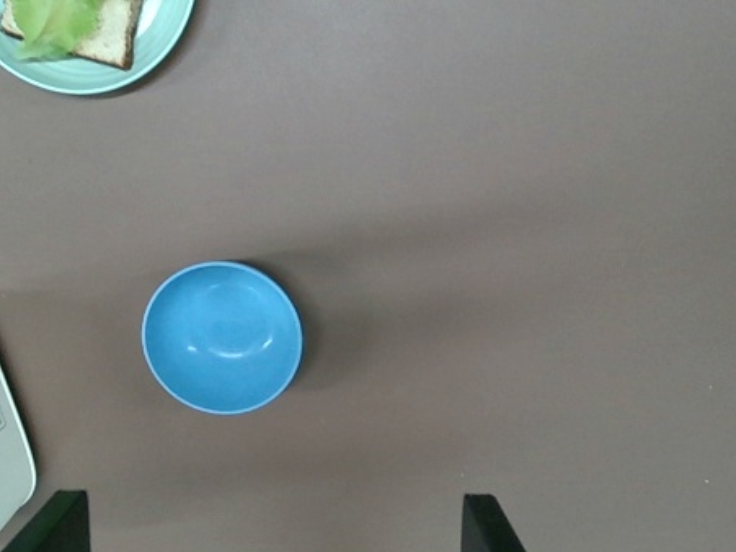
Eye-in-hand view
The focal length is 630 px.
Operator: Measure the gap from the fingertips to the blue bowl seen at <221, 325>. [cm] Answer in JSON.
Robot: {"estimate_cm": 41.6}
